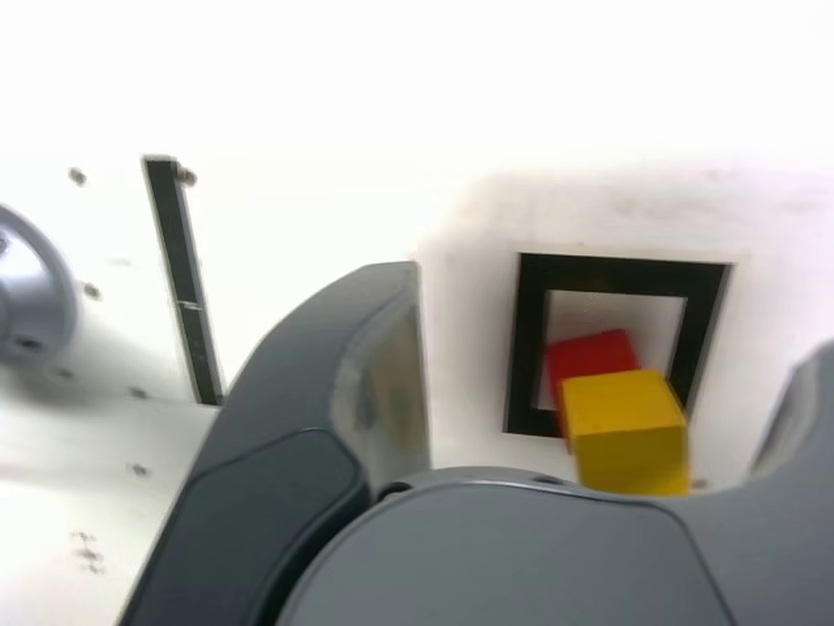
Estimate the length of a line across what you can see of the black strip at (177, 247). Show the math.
Actual span ≈ 14.7 cm
Endpoints: (160, 158), (209, 403)
Span in the image = √((209 - 160)² + (403 - 158)²) = 250 px
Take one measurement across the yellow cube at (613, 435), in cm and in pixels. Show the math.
Actual span ≈ 4.1 cm
Endpoints: (571, 438), (685, 431)
Span in the image = √((685 - 571)² + (438 - 431)²) = 114 px
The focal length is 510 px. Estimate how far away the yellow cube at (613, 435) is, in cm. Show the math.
Distance from the camera = focal length × actual span / span in the image = 510 × 4.1 / 114 = 18.3 cm
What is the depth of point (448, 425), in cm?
29.4
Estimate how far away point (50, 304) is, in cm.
28.9
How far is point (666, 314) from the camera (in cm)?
24.6
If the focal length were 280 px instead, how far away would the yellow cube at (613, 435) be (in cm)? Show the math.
Distance from the camera = focal length × actual span / span in the image = 280 × 4.1 / 114 = 10.1 cm
